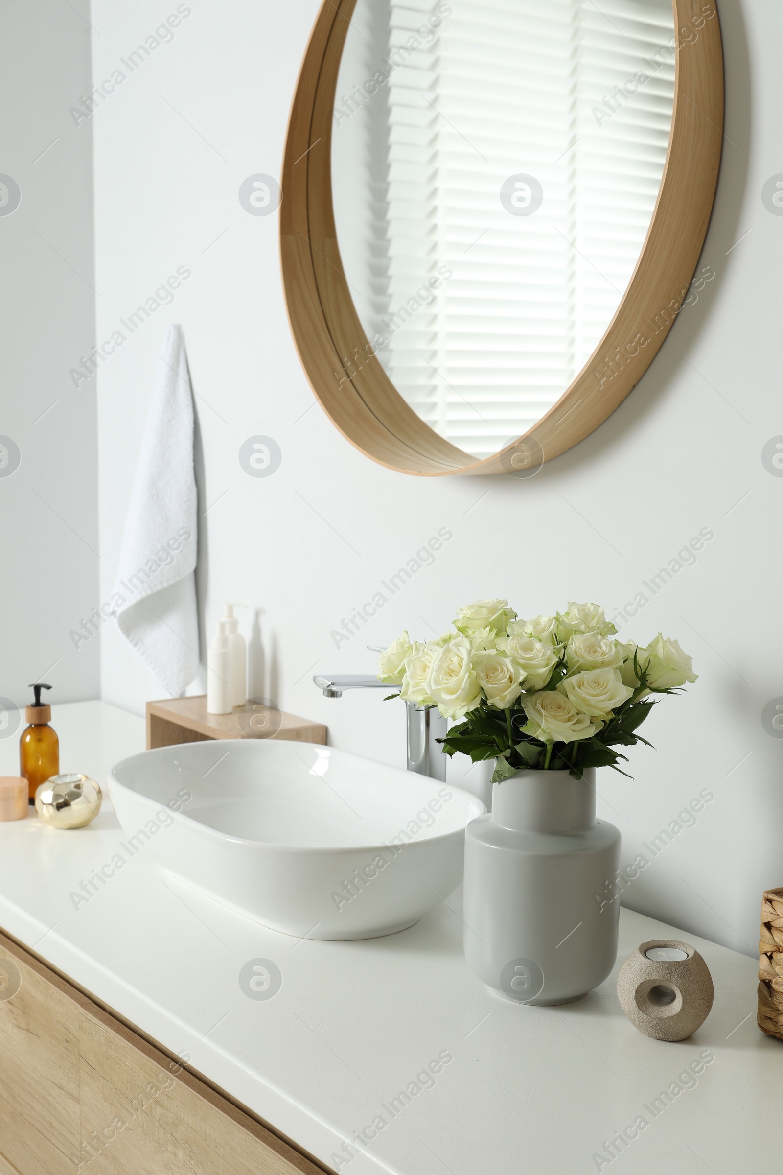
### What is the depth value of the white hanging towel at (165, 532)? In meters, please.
2.067 m

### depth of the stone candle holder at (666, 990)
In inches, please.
47.5 in

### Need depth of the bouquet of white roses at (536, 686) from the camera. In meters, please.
1.218 m

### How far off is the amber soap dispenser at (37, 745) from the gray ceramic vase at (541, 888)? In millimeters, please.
762 mm

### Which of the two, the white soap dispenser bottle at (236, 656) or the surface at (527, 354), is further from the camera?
The white soap dispenser bottle at (236, 656)

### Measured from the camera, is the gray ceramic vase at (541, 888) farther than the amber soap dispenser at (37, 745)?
No

